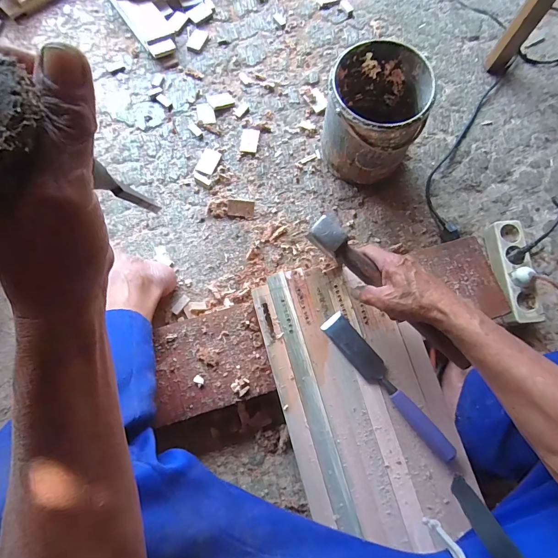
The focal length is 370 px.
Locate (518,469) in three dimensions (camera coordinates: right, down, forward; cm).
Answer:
(32.5, 25.8, 49.5)

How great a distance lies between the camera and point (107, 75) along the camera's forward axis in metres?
0.826

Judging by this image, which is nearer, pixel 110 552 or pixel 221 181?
pixel 110 552

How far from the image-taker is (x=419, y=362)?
54.0 centimetres

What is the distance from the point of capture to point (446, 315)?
408 mm

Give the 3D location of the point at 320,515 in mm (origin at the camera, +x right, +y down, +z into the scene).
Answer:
(55, 312, 484)

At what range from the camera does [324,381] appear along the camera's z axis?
530mm

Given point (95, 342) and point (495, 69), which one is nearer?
point (95, 342)

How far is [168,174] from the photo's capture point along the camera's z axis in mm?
771

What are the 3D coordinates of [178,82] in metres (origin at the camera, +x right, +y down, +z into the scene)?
(-0.227, -0.443, 0.826)

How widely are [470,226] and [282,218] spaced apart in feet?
1.265

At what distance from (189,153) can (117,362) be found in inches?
19.78

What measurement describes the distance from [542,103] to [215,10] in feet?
2.598

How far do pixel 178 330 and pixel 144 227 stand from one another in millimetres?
251

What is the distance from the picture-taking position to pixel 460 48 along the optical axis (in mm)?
858

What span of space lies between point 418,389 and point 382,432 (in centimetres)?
8.1

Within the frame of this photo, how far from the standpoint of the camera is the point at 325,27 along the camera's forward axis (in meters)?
0.874

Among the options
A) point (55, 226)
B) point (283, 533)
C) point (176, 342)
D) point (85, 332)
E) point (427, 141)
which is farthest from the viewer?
point (427, 141)

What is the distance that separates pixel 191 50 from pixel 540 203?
84.0 centimetres

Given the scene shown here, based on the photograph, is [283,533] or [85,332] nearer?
[85,332]

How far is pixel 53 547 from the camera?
195mm

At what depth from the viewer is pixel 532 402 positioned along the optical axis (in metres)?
0.338

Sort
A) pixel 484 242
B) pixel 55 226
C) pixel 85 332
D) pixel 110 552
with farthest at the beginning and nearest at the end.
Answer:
1. pixel 484 242
2. pixel 110 552
3. pixel 85 332
4. pixel 55 226
